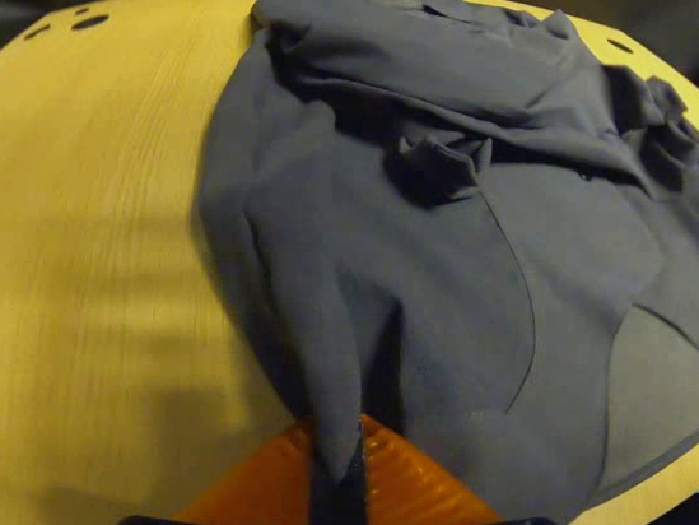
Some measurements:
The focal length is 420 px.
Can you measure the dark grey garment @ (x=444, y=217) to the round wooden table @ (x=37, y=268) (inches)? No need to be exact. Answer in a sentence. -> A string stretched from the dark grey garment @ (x=444, y=217) to the round wooden table @ (x=37, y=268) would measure 8 in.
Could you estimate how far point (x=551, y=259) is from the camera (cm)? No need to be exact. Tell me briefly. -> Point (x=551, y=259) appears at a camera distance of 18 cm.
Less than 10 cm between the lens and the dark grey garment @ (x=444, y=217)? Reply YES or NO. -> NO
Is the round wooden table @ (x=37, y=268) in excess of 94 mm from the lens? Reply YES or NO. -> YES
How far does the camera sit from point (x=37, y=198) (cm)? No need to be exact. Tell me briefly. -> The camera sees point (x=37, y=198) at a depth of 19 cm.
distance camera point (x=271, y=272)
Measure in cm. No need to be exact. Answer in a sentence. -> Relative to the camera, point (x=271, y=272) sits at a depth of 16 cm.
